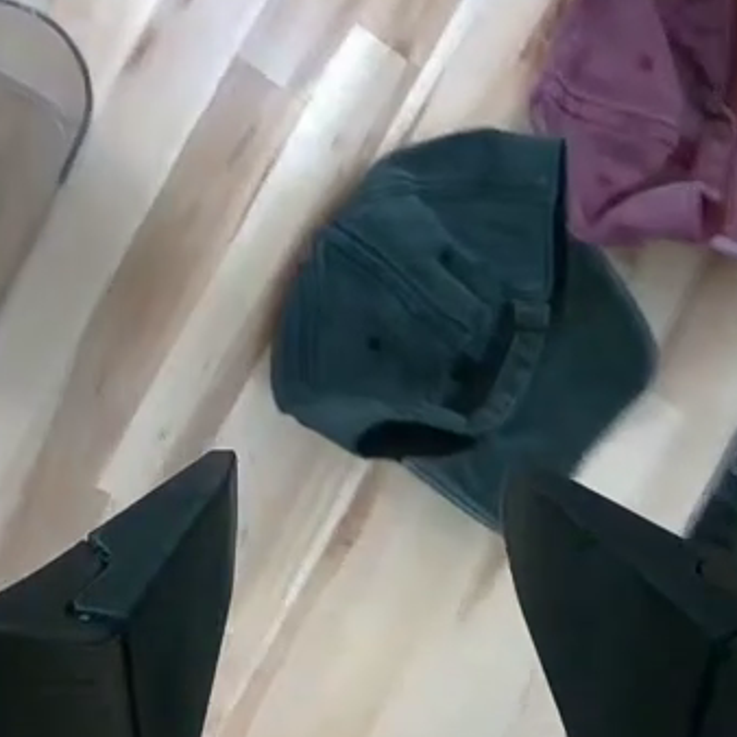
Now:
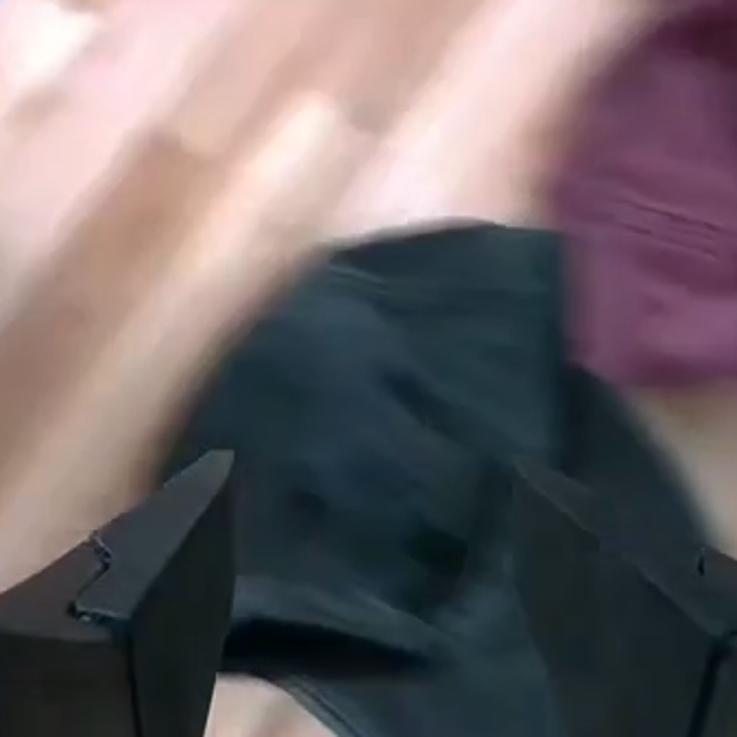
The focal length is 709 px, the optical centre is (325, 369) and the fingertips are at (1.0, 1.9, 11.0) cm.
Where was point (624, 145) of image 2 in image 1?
[591, 58]
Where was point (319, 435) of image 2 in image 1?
[387, 295]
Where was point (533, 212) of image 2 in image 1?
[528, 118]
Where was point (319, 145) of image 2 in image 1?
[368, 71]
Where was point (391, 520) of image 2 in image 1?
[439, 351]
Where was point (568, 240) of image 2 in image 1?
[553, 139]
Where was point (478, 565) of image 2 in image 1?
[503, 380]
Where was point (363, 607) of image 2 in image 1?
[426, 409]
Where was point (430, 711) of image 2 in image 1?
[475, 471]
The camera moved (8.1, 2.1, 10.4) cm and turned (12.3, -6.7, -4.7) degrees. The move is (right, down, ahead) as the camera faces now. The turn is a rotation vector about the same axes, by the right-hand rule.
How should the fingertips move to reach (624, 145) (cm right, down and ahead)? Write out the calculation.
Same point in image 1: (591, 58)
Lens distortion: small
Corrected for the turn = (591, 58) rotated by (-12.3, 6.7, 4.7) degrees = (688, 240)
Parallax in y = 240 - 145 = 95 px
Pixels from centre = 240 - 369 = -129 px
Depth = (focal length × move down - pixels from centre × move ahead) / parallax = (709 × 2.1 - (-129) × 10.4) / 95 = (1488.9 - (-1341.6)) / 95 = 2830.5 / 95 = 29.8 cm
Right of the camera ≈ 12.7 cm
Down from the camera ≈ -9.5 cm
From the fingertips = (right, down, depth) - fingertips = (12.7, -9.5, 29.8) - (1.0, 1.9, 11.0) = (11.7, -11.4, 18.8) cm
Between the fingers? no
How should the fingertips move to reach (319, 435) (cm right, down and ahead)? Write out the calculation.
Same point in image 1: (387, 295)
Lens distortion: small
Corrected for the turn = (387, 295) rotated by (-12.3, 6.7, 4.7) degrees = (472, 457)
Parallax in x = 472 - 319 = 153 px
Pixels from centre = 472 - 325 = 147 px
Depth = (focal length × move right - pixels from centre × move ahead) / parallax = (709 × 8.1 - 147 × 10.4) / 153 = (5742.9 - 1528.8) / 153 = 4214.1 / 153 = 27.5 cm
Right of the camera = (x - centre x) × depth / focal length = (319 - 325) × 27.5 / 709 = -0.2 cm
Down from the camera = (y - centre y) × depth / focal length = (435 - 369) × 27.5 / 709 = 2.6 cm
From the fingertips = (right, down, depth) - fingertips = (-0.2, 2.6, 27.5) - (1.0, 1.9, 11.0) = (-1.2, 0.7, 16.5) cm
Between the fingers? no
